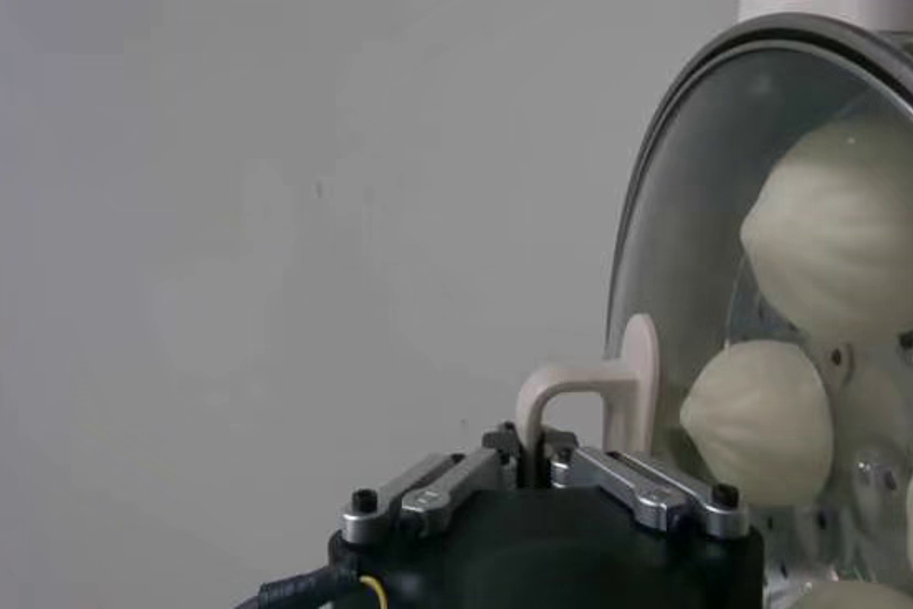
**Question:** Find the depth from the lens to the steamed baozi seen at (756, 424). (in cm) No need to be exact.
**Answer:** Roughly 23 cm

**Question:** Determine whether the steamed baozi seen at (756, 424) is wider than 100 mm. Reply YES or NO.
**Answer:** NO

